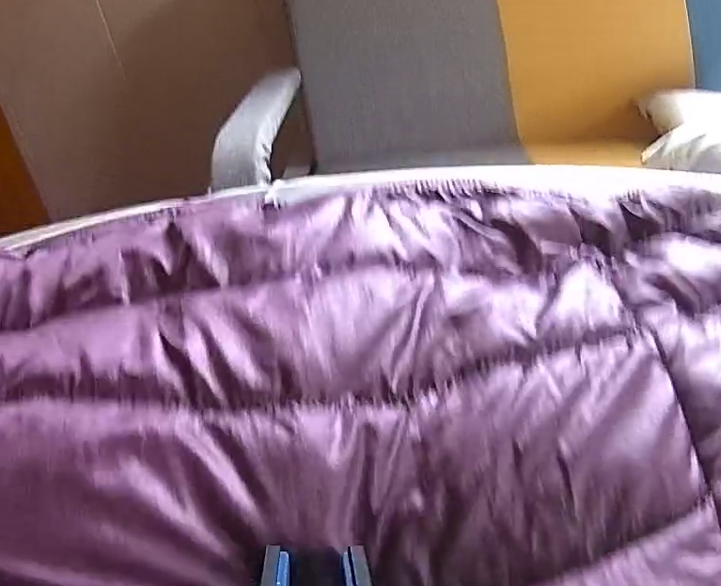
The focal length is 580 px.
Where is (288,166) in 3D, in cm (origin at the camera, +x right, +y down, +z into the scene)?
(-13.1, -24.2, 107.4)

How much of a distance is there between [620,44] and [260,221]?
92.9cm

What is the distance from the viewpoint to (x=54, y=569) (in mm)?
109

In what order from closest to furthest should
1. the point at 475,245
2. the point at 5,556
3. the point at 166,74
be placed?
the point at 5,556
the point at 475,245
the point at 166,74

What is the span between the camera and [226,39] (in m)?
1.232

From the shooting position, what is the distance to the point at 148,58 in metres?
1.266

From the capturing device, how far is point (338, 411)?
0.465 ft

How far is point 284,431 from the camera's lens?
0.137 metres

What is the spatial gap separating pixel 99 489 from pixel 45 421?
0.035 m

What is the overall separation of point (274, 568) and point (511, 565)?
0.050 metres

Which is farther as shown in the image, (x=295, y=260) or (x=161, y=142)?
(x=161, y=142)

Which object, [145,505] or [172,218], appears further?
[172,218]

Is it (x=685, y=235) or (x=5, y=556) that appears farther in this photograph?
(x=685, y=235)

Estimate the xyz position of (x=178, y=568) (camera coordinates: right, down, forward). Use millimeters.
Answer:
(-40, 60, 113)

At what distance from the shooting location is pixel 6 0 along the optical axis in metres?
1.153

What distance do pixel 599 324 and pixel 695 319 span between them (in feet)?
0.130

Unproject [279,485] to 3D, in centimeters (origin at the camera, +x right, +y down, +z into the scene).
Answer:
(-1.8, 4.4, 12.6)

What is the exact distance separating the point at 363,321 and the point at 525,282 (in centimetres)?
5.4

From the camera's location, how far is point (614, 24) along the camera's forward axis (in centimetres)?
86.8

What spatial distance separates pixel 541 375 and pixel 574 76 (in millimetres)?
932

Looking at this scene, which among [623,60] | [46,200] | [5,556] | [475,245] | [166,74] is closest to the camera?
[5,556]

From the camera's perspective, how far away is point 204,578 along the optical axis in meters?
0.112

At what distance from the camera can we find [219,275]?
0.199 meters
